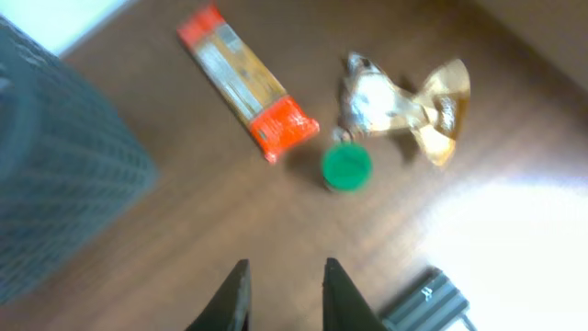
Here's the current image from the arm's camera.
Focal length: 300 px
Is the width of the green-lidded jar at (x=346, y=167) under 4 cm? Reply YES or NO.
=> NO
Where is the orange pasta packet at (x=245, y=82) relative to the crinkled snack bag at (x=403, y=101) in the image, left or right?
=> left
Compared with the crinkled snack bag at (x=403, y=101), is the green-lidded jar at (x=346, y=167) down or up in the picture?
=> down
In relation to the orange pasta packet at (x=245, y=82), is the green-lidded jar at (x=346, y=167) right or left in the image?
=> right
